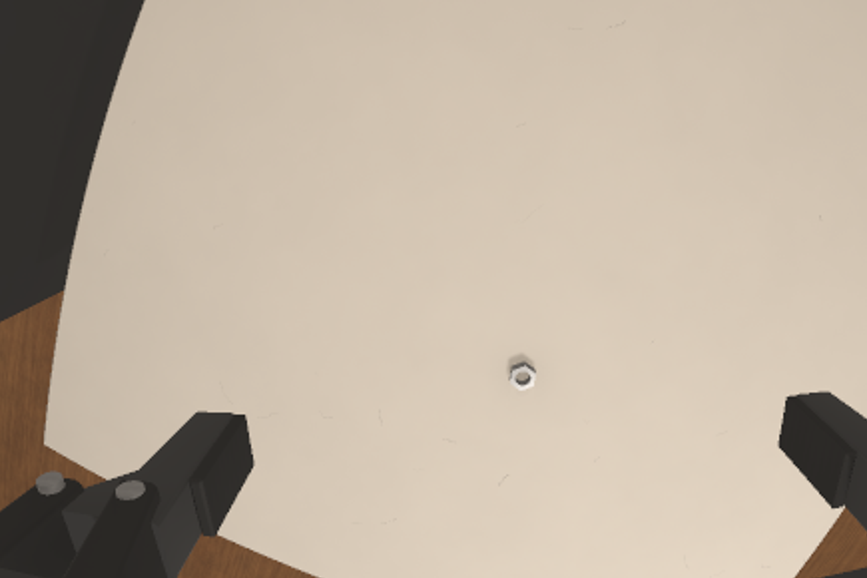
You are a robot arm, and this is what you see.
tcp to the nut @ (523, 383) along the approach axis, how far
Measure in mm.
294mm in the pointing direction.

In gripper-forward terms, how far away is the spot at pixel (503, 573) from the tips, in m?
The spot at pixel (503, 573): 0.301m.

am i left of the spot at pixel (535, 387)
yes

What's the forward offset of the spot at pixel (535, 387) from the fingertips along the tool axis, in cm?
Something like 29.9cm.

